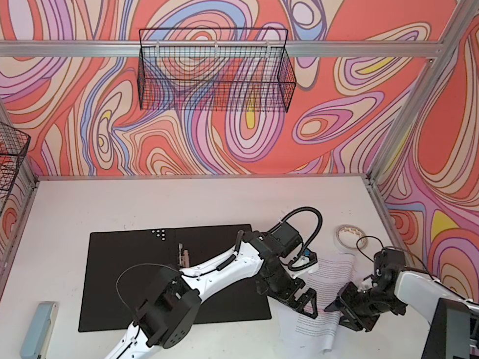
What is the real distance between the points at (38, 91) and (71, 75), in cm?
11.2
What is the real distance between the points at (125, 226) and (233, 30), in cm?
62.8
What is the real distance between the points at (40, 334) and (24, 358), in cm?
5.8
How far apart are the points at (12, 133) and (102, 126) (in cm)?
31.5
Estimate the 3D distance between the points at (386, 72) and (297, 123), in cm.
27.3
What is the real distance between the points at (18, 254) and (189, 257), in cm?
49.6
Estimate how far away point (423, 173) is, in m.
1.025
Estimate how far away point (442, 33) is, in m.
0.913
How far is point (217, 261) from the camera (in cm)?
67.3
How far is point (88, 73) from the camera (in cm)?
99.4
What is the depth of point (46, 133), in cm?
114.0
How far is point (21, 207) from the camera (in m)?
1.207
